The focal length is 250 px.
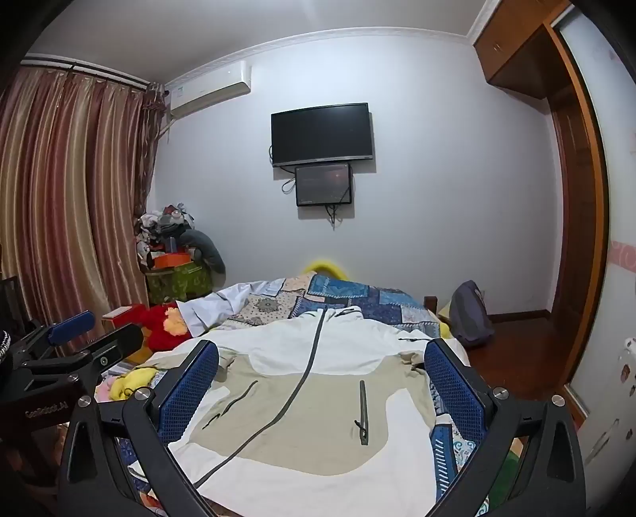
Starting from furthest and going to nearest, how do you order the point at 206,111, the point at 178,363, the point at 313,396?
the point at 206,111
the point at 178,363
the point at 313,396

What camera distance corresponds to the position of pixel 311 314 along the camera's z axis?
77.5cm

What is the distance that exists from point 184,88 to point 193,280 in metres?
1.787

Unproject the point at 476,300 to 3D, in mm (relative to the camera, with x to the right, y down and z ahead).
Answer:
(1090, 219, 1464)

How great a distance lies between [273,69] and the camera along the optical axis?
1508 millimetres

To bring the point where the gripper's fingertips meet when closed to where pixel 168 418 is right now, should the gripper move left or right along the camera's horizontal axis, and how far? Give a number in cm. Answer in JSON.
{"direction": "left", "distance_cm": 5.3}

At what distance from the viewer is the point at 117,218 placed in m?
1.453

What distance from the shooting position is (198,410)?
439 mm

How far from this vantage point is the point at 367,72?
140.2 cm

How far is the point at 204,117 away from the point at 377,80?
150.8 centimetres

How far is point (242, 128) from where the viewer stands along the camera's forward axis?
1681mm

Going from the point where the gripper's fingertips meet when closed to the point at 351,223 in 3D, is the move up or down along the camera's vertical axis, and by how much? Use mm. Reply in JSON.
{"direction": "up", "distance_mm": 361}

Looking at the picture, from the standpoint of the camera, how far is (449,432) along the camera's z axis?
29.5 centimetres

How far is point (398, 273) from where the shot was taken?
1.733 meters

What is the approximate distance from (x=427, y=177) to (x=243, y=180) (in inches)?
54.64

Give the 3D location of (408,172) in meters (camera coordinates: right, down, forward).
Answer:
(0.617, -0.678, 1.549)

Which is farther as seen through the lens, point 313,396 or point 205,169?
point 205,169

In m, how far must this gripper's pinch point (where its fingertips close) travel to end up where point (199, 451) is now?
0.336

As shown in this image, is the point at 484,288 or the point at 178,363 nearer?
the point at 178,363

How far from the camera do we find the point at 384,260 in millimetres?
1732

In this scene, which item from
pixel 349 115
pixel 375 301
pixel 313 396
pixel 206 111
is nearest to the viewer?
pixel 313 396

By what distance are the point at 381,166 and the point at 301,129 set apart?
63.3 centimetres

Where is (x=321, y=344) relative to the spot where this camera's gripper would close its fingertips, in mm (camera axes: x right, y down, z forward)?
(0, 167, 504)

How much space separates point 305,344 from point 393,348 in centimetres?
24.0

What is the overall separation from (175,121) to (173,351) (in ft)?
7.475

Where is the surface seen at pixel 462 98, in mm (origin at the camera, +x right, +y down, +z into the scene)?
(1096, -1317, 1306)

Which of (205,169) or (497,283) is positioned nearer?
(497,283)
